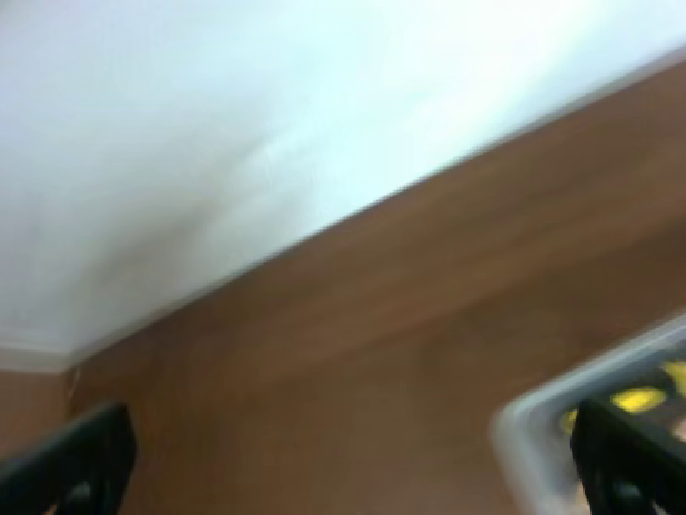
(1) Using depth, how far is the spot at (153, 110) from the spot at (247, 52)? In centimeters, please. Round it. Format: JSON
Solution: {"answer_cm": 9}
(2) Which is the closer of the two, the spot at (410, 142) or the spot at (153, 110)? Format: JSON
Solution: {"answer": "spot at (153, 110)"}
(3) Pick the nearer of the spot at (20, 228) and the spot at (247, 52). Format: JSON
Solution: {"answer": "spot at (247, 52)"}
